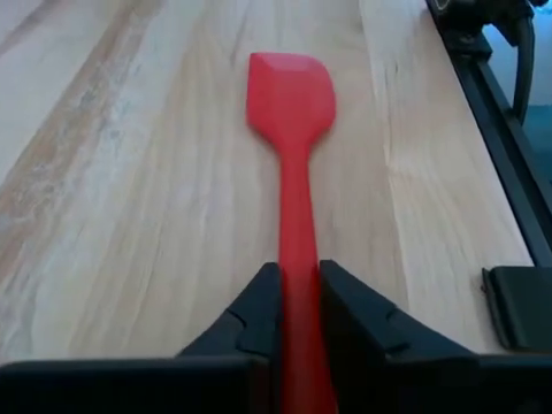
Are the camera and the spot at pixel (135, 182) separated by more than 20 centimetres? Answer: no
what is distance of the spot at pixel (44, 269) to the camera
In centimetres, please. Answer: 9.3
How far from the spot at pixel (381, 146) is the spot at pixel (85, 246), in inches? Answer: 3.7
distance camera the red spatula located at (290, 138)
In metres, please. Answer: 0.116
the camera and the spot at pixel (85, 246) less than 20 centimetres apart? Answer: yes
